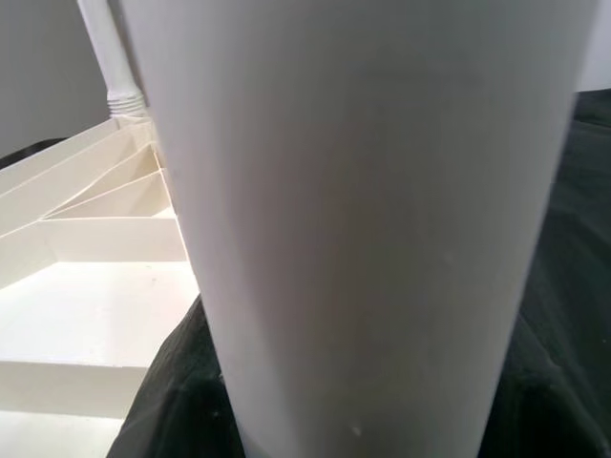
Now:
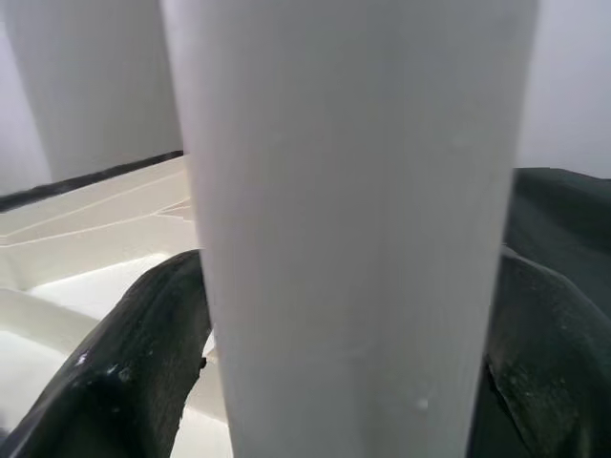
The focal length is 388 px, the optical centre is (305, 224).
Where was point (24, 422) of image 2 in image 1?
on the gripper
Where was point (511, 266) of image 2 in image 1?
on the gripper
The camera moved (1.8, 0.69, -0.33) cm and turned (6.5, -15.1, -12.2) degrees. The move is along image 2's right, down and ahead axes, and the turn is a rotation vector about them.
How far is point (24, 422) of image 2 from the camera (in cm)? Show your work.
Same point in image 1: it moves with the camera, so can't triangulate
Estimated depth: about 5.3 cm
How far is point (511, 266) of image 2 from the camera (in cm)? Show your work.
Same point in image 1: it moves with the camera, so can't triangulate
Estimated depth: about 7.3 cm
